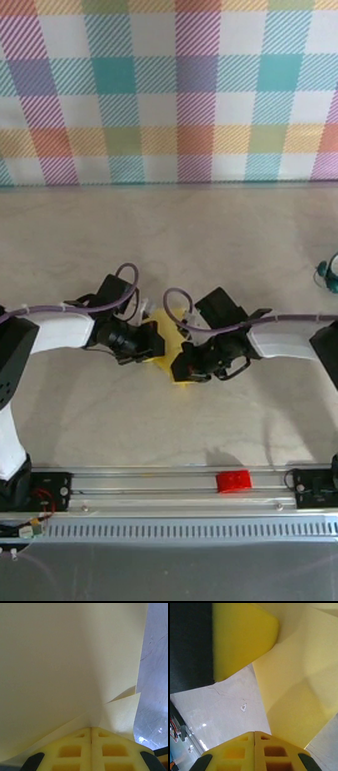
Q: What lateral offset separates the flimsy yellow square paper sheet near <45, 661> from the gripper's fingertips?
A: left: 19 millimeters
